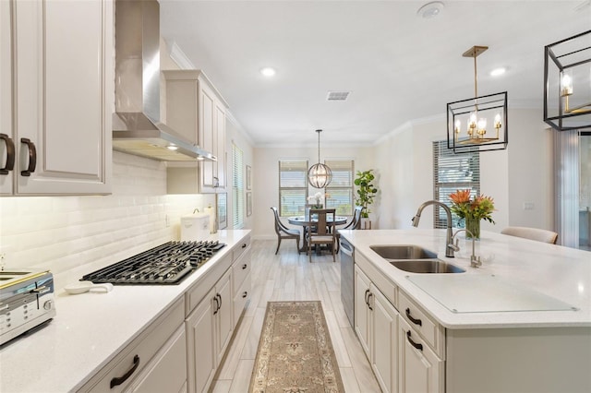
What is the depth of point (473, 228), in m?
2.17
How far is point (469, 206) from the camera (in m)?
2.15
